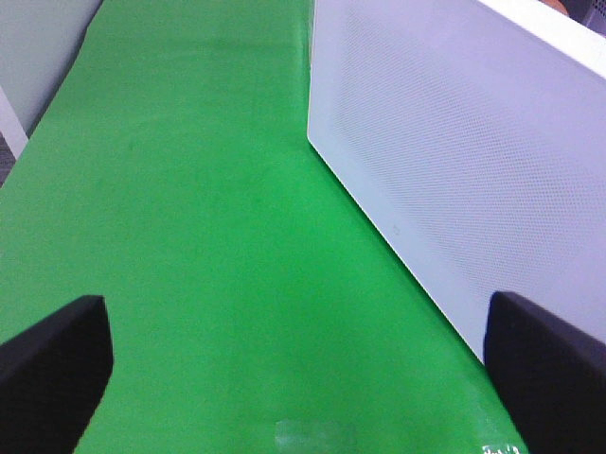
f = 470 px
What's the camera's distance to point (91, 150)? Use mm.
About 570 mm from the camera.
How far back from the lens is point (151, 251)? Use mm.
Approximately 460 mm.
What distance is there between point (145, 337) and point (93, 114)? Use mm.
My estimate is 353 mm.
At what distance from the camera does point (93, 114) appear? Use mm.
About 621 mm.
